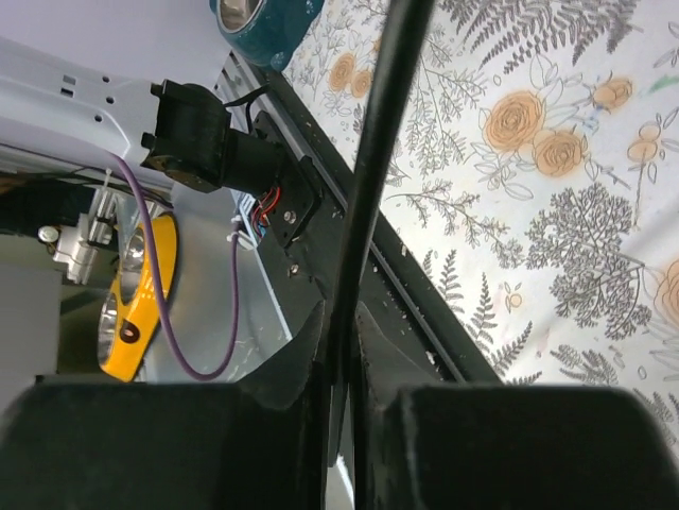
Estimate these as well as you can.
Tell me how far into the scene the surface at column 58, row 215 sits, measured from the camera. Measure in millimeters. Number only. 1254
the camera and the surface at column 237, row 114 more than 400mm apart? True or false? true
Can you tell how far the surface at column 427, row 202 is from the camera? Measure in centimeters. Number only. 31.2
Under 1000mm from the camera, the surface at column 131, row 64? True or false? true
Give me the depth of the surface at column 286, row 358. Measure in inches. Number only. 3.6
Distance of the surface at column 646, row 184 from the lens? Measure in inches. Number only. 8.2
